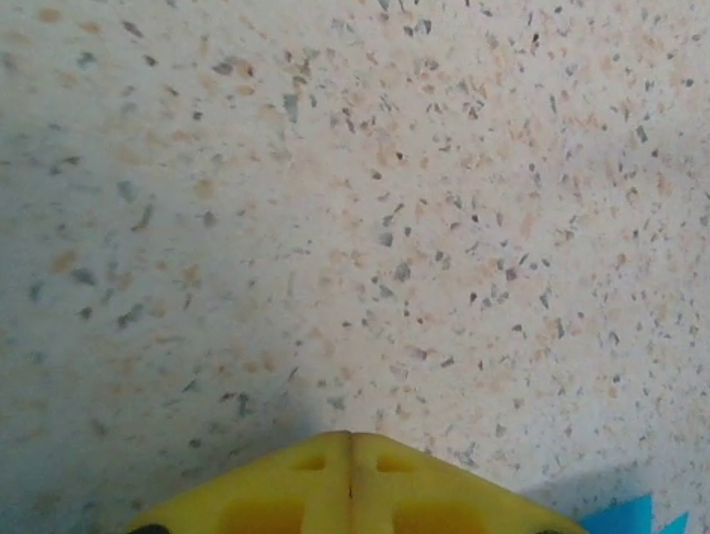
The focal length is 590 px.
### How far is the point at (489, 439) from where the picture was taken?
approx. 124 mm

### Based on this photo, what's the distance between the point at (596, 141) and the point at (380, 367)?
approx. 78 mm

### In this picture, how far from the camera is the point at (395, 350)?
approx. 108 mm

### Which object has the greater depth, the point at (380, 367) or the point at (695, 64)?
the point at (695, 64)

### how far is it the point at (695, 64) to the point at (395, 350)
approx. 126 mm

